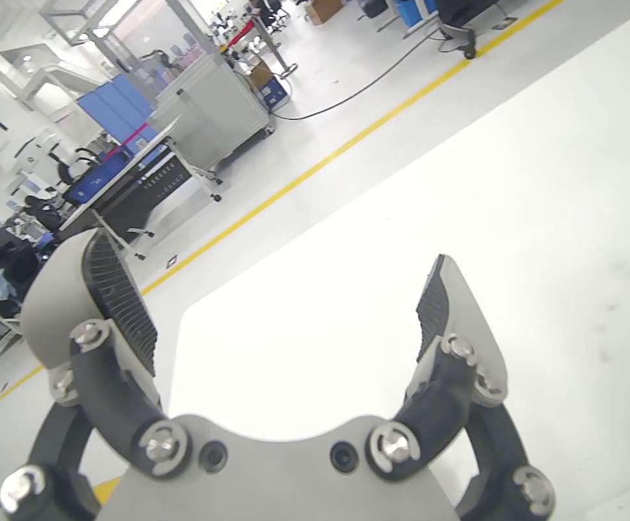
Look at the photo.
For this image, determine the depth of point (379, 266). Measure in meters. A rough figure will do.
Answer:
About 0.41 m
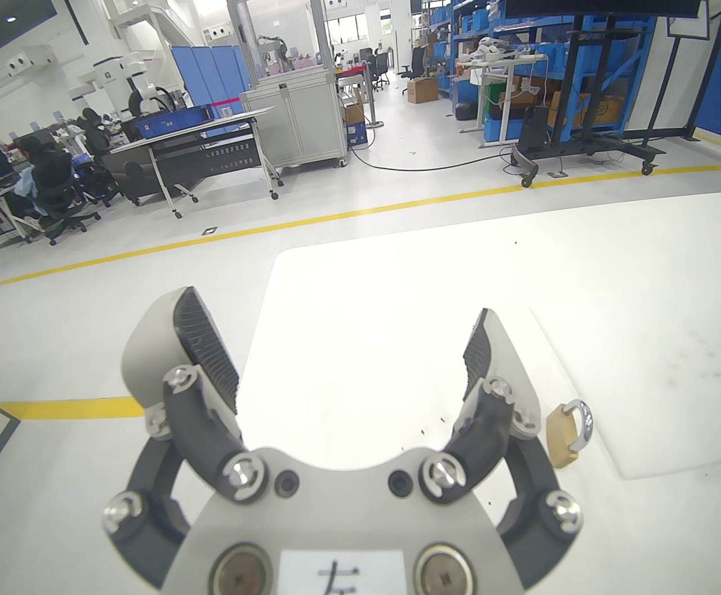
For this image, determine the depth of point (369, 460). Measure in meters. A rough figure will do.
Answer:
About 0.25 m
